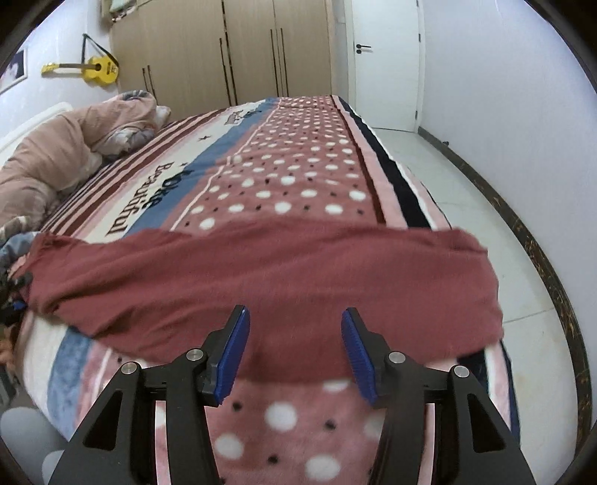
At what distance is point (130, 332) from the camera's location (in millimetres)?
150

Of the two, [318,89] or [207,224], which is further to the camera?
[318,89]

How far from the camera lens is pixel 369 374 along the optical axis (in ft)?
0.23

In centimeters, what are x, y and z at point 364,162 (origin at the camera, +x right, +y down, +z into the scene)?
(12.0, -15.5, 35.5)

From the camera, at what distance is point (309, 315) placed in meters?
0.15

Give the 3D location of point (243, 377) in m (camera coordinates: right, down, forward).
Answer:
(-0.033, 0.081, 0.132)

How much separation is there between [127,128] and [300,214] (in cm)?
101.7

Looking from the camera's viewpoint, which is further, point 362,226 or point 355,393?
point 362,226

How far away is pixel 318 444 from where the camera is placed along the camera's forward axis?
9.9cm

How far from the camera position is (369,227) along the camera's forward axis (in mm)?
204

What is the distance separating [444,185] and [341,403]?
169.8 cm

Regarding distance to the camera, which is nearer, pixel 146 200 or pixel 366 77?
pixel 146 200

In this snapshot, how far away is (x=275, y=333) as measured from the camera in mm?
143

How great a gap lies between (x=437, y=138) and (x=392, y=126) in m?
0.62

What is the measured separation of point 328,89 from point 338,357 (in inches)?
81.27

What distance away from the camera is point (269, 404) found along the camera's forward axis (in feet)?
0.40

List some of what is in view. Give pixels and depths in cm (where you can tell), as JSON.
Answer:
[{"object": "pink duvet", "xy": [67, 157]}, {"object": "patterned bed cover", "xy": [298, 179], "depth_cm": 30.8}, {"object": "dark red pants", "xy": [261, 283], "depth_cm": 16.6}]

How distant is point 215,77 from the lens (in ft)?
4.83
